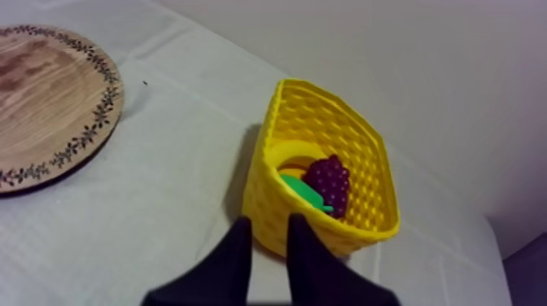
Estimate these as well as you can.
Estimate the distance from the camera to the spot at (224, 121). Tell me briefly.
Roughly 44.1 centimeters from the viewpoint.

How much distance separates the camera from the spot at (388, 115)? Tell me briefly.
Around 63.7 centimeters.

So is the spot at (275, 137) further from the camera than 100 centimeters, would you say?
No

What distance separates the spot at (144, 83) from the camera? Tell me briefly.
About 40.6 centimeters from the camera.

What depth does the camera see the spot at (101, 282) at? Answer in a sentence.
The depth is 22.3 centimeters.

